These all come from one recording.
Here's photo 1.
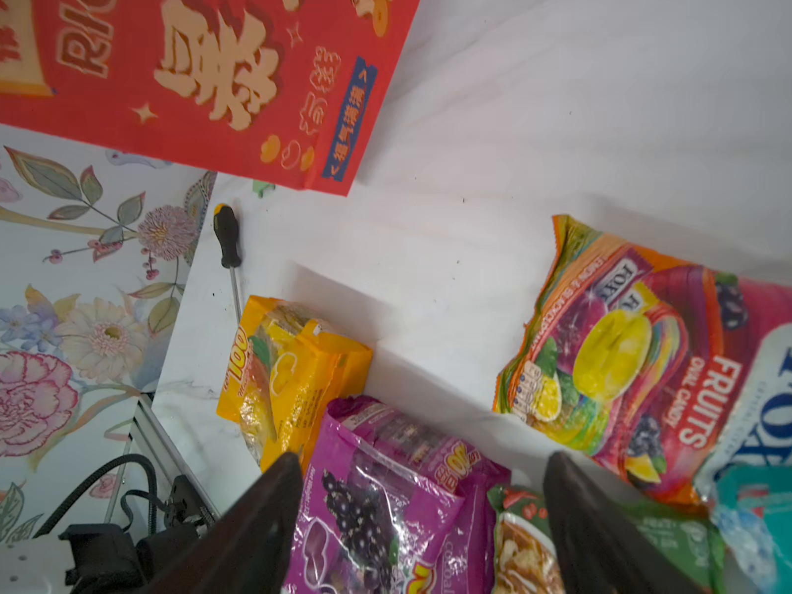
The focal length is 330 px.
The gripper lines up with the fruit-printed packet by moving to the right.
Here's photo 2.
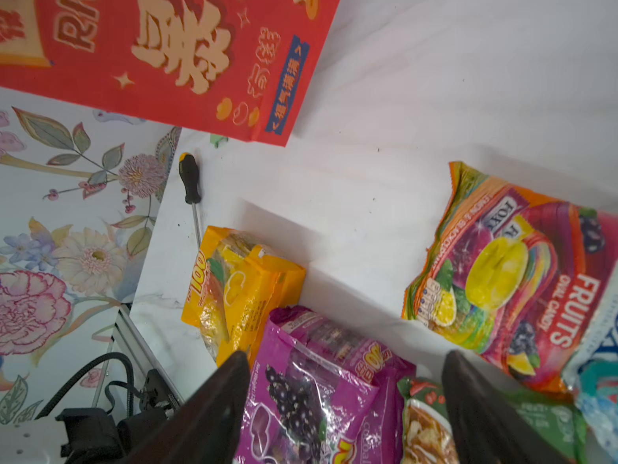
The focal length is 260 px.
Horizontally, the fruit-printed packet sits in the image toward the right.
